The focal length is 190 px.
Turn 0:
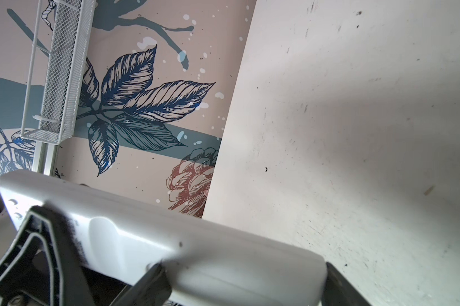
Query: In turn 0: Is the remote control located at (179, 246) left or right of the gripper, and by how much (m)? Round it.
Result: left: 0.03
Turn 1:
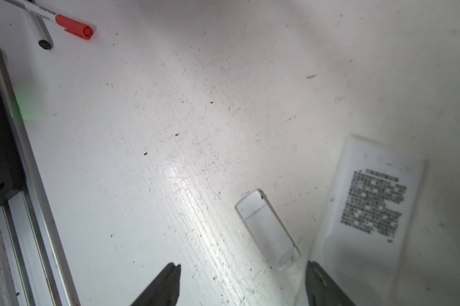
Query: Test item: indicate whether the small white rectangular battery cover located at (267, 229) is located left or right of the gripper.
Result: right
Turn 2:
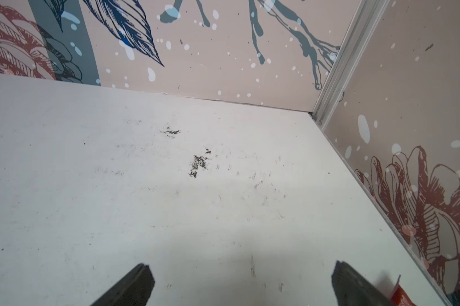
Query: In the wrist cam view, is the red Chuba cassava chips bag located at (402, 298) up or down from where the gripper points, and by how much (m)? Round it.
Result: down: 0.11
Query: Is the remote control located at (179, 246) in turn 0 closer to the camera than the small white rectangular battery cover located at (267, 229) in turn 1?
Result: Yes
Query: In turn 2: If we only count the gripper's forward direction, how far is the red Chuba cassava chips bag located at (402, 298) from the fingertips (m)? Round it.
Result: 0.05
